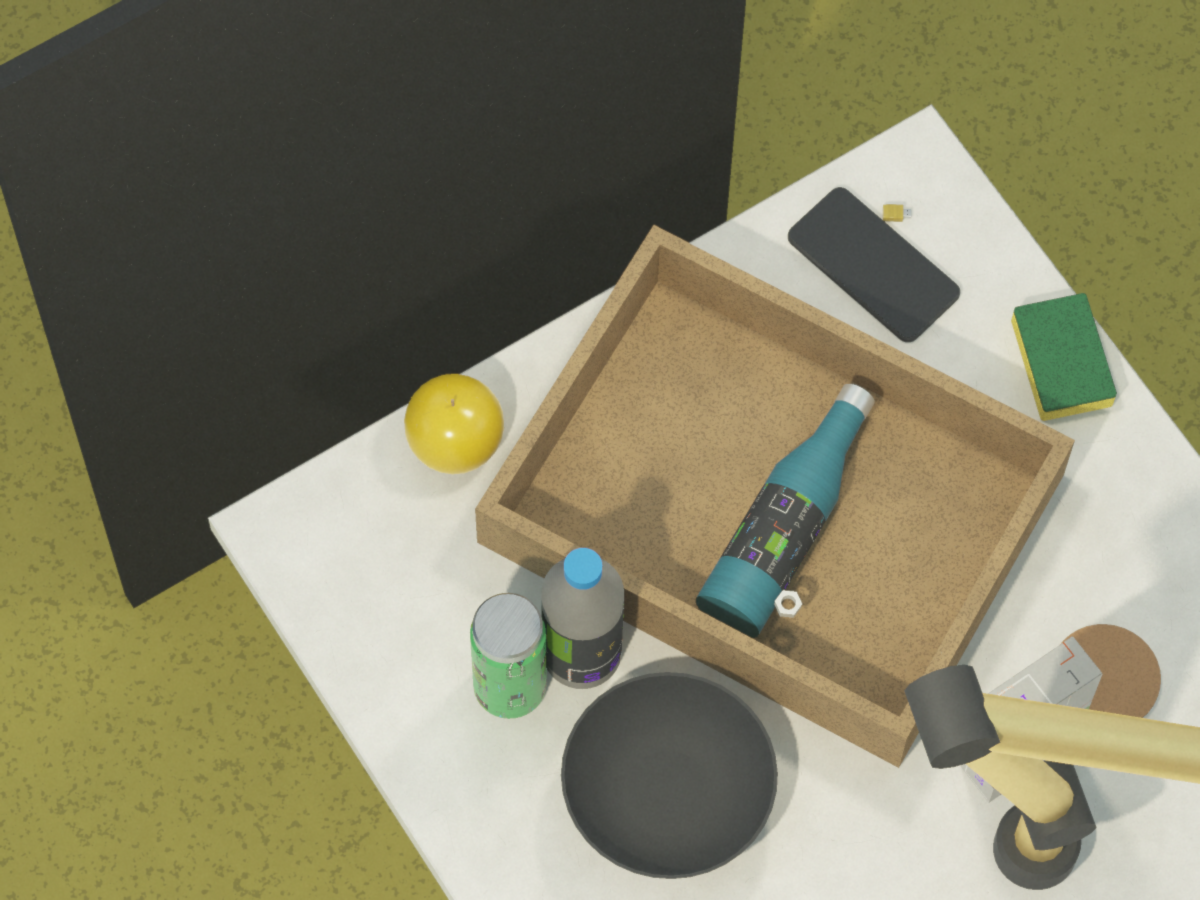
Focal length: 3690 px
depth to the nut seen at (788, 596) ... 3.03 meters
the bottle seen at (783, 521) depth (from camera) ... 3.04 meters
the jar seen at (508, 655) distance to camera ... 2.91 meters
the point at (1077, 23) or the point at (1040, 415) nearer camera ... The point at (1040, 415)
